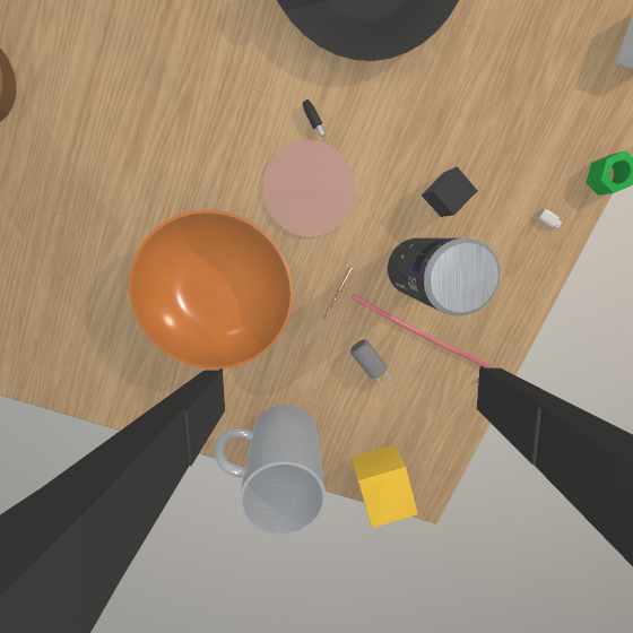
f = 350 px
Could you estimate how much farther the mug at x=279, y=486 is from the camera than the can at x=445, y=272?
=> 11.7 centimeters.
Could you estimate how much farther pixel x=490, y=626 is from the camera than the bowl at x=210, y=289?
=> 110.0 centimeters.
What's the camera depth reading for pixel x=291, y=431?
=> 37.8 centimeters.
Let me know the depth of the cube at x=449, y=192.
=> 36.1 centimeters.
